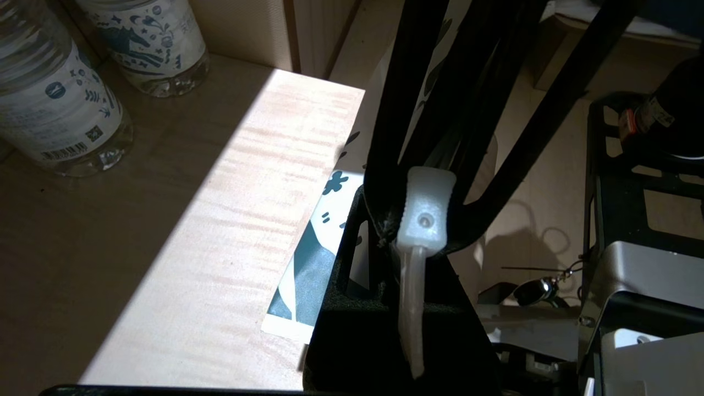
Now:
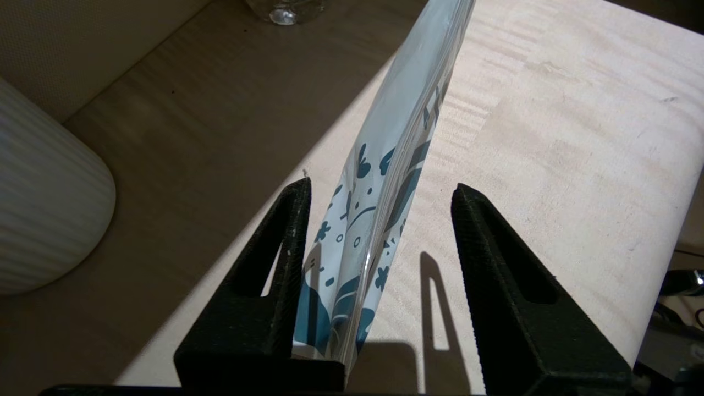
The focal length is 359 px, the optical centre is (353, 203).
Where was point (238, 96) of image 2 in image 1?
[37, 269]
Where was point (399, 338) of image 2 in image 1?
out of view
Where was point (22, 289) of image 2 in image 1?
out of view
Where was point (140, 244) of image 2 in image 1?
out of view
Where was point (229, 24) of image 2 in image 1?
[22, 186]
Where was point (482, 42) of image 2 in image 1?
[283, 155]
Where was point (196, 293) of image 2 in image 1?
out of view
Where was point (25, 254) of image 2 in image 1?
out of view
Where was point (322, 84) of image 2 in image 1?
[130, 234]
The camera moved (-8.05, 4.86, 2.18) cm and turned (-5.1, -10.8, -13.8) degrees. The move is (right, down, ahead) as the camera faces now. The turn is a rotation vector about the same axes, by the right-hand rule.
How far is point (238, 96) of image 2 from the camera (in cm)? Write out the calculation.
Same point in image 1: (37, 269)
Lens distortion: small
Without the rotation = (37, 269) rotated by (5.1, 10.8, 13.8) degrees = (139, 171)
Shift in x = 139 - 238 = -99 px
Pixels from centre = 139 - 353 = -214 px
Depth = (focal length · move right - pixels from centre · move ahead) / shift = (359 · (-8.05) - (-214) · 2.18) / (-99) = (-2889.95 - (-466.52)) / (-99) = -2423.43 / (-99) = 24.5 cm
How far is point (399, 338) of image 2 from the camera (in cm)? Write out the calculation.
Same point in image 1: out of view, so can't triangulate
Estimated depth ≈ 17.5 cm
